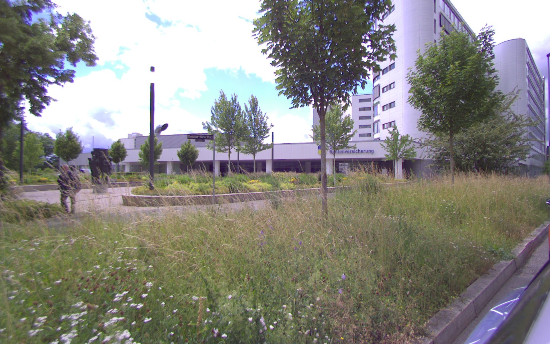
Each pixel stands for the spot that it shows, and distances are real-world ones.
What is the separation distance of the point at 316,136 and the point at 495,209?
14.7 metres

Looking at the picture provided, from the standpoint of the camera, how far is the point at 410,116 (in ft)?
150

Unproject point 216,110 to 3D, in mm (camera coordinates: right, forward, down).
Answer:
(-3944, 20605, -4061)

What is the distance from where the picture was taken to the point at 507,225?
5.92 m

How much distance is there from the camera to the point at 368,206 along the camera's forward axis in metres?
7.33

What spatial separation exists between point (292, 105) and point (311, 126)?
15652 millimetres

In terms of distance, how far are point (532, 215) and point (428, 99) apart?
640cm

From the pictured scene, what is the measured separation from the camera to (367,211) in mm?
6610

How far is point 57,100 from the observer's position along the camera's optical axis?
11760mm

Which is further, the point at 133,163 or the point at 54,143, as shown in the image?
the point at 133,163

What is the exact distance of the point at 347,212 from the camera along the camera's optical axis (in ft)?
21.2

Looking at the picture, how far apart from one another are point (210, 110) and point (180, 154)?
22170mm

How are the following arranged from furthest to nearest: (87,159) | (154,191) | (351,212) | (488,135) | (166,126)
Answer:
(166,126), (87,159), (488,135), (154,191), (351,212)

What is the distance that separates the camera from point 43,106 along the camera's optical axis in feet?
36.4

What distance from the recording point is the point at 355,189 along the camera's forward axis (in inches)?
345

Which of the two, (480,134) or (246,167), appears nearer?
(480,134)

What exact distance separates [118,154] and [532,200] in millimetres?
39510

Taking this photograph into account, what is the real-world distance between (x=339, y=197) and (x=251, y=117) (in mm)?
15549

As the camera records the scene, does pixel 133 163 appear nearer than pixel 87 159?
No

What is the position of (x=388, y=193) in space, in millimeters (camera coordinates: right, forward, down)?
(3450, 8353, 691)

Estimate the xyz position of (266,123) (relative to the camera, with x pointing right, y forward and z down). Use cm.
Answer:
(-41, 2322, -356)

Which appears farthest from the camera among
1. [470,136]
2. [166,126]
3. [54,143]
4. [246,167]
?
[166,126]

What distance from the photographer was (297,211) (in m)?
6.90
